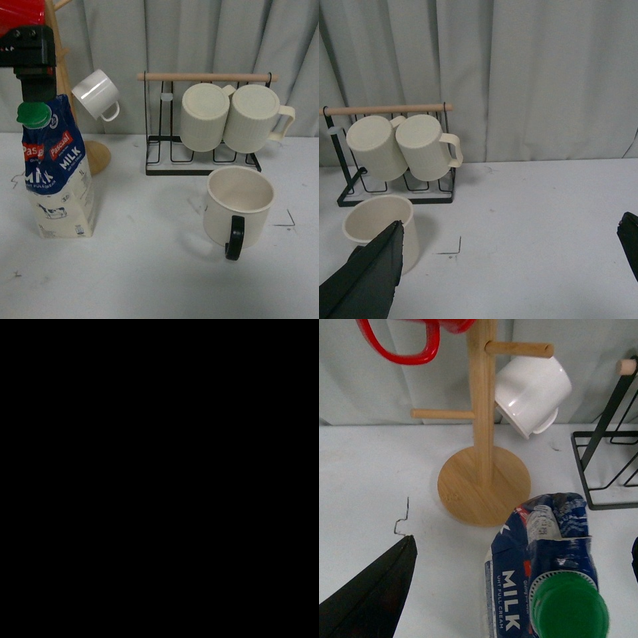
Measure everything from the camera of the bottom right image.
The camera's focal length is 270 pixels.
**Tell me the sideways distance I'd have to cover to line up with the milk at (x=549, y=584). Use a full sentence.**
With respect to the gripper tips, the lateral displacement of the milk at (x=549, y=584) is 13 mm right.

